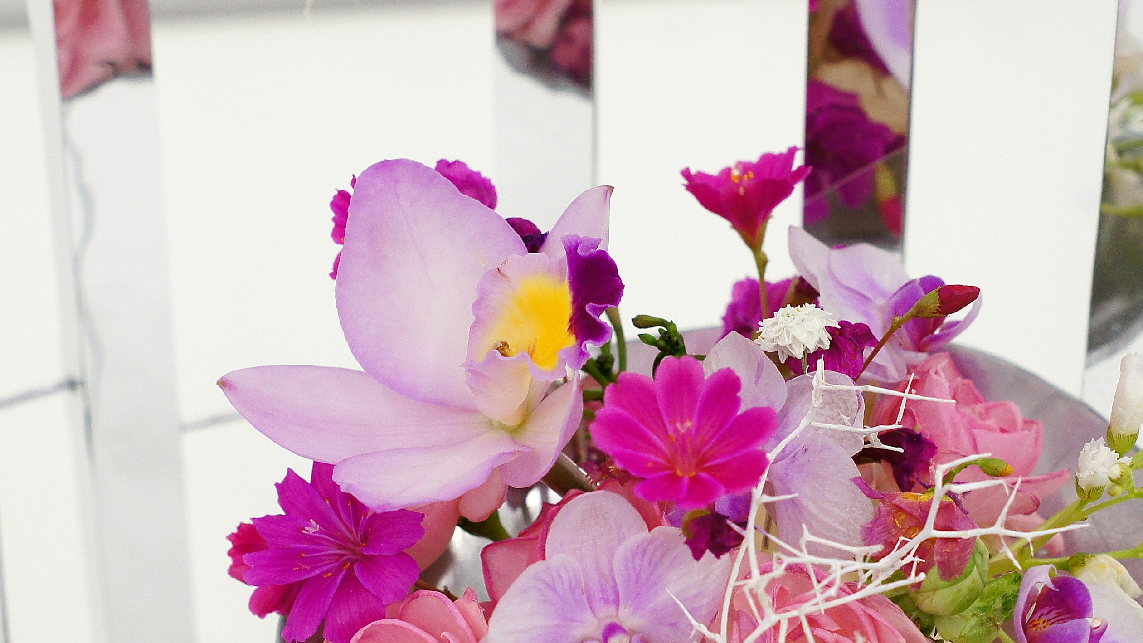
[INFO] 3D distance between the purple orchid at (444, 345) and the flower arrangement at (708, 577): 99 millimeters.
[INFO] distance camera to the purple orchid at (444, 345): 521 millimeters.
[INFO] depth of the flower arrangement at (708, 577): 486 millimeters.
[INFO] camera-to-lavender orchid petal at (339, 411) distance: 519 millimeters.
[INFO] the point at (465, 418) depth value: 521 millimeters.
[INFO] range to the point at (530, 357): 499 millimeters.
[INFO] camera range to the point at (610, 592): 489 millimeters.
[INFO] estimated depth of the point at (832, 450): 489 millimeters.
